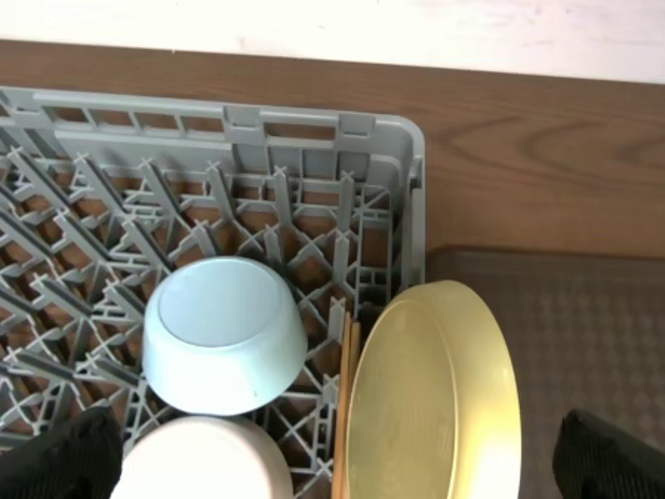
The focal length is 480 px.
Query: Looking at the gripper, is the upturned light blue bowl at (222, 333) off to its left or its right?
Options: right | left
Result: left
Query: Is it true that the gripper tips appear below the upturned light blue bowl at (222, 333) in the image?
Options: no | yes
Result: yes
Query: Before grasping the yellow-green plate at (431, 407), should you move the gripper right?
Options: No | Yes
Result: Yes
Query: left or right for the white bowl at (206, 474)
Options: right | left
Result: left
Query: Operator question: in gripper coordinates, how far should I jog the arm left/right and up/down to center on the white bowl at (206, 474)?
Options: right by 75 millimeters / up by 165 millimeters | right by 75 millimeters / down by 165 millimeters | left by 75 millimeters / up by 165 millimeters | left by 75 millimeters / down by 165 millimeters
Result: left by 75 millimeters / down by 165 millimeters
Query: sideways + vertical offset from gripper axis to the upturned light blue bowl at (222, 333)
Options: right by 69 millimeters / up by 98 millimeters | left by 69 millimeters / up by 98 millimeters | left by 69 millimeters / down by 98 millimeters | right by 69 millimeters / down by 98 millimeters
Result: left by 69 millimeters / down by 98 millimeters
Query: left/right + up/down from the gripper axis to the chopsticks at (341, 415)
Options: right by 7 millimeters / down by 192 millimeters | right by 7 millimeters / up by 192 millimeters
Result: right by 7 millimeters / down by 192 millimeters
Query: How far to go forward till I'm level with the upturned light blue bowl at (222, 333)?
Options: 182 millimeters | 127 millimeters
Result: 182 millimeters
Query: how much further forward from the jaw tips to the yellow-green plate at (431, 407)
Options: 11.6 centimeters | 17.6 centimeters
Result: 11.6 centimeters
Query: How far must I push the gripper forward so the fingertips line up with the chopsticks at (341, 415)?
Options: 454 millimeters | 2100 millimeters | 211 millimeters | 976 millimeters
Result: 211 millimeters
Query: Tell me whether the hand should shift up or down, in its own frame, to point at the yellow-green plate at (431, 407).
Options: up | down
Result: down
